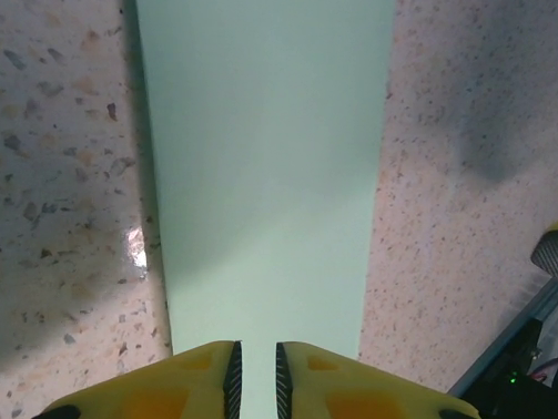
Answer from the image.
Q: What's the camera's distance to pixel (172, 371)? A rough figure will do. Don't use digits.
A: Seven centimetres.
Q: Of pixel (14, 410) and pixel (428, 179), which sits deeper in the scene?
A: Pixel (428, 179).
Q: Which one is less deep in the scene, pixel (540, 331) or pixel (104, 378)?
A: Pixel (104, 378).
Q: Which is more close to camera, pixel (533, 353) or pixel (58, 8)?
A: Pixel (58, 8).
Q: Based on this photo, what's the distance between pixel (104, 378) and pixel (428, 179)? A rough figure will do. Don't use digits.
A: Fifteen centimetres.
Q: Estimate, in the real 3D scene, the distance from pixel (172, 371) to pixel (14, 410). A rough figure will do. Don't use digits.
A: Five centimetres.
